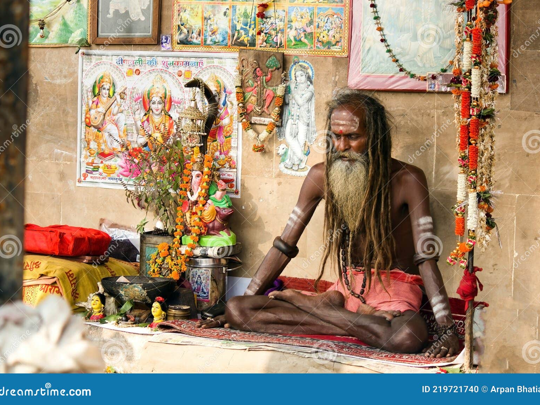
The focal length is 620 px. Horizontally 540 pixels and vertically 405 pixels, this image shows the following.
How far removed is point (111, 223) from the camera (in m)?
6.96

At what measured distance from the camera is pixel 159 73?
21.9 feet

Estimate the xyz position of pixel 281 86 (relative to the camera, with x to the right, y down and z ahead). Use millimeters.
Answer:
(109, -1148, 6109)

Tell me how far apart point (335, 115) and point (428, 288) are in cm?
160

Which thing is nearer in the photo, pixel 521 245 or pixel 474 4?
pixel 474 4

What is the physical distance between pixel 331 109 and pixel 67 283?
9.35 feet

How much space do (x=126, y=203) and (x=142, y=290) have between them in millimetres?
1719

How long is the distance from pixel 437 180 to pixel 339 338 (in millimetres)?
1835

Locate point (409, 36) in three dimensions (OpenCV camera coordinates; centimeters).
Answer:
(129, -154, 571)

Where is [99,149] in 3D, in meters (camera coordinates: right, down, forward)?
(-1.94, -0.60, 7.01)

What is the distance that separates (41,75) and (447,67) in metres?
4.60

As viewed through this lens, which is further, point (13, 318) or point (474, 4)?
point (474, 4)

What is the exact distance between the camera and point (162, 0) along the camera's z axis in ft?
21.4

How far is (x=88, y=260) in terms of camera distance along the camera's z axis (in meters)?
6.03

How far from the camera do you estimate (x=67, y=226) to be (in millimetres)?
6402

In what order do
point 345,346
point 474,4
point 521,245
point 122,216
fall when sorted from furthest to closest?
point 122,216 → point 521,245 → point 345,346 → point 474,4

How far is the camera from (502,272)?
219 inches

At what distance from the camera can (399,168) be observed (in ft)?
16.9

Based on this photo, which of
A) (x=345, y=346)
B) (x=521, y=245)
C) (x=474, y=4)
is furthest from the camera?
(x=521, y=245)

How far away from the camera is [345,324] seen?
4.87 meters

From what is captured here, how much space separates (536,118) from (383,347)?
2486 mm

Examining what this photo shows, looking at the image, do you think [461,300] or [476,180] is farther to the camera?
[461,300]

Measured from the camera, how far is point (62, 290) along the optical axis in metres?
5.59
